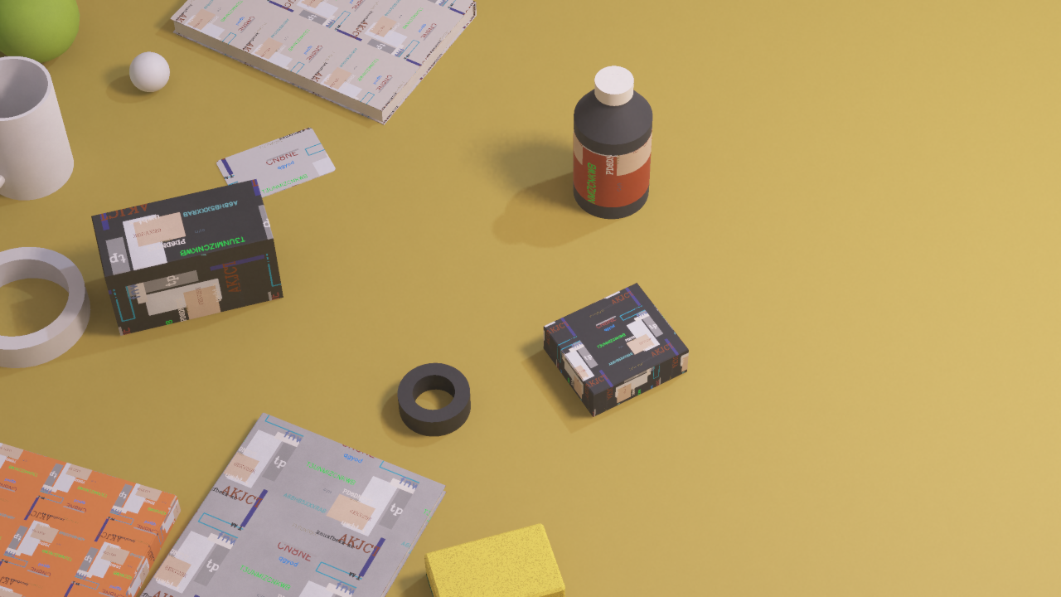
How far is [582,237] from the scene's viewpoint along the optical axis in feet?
5.540

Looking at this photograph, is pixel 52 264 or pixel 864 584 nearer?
pixel 864 584

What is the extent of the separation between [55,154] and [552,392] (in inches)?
17.91

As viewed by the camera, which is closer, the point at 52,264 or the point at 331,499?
the point at 331,499

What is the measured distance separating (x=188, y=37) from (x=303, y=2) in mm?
105

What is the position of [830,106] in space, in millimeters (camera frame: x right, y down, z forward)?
(253, -162, 1773)

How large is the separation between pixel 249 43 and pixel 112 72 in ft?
0.399

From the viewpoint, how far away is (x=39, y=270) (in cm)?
166.1

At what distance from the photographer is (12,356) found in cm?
160.4

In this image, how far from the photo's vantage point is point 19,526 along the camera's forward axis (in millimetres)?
1504

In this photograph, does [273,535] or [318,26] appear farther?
[318,26]

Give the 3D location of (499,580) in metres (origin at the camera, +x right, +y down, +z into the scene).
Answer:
(-0.022, 0.196, 1.463)

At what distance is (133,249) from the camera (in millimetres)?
1589

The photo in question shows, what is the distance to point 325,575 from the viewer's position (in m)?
1.489

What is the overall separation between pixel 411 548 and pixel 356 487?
63mm

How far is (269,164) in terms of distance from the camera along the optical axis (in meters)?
1.739

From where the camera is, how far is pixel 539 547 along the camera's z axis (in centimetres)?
147.9
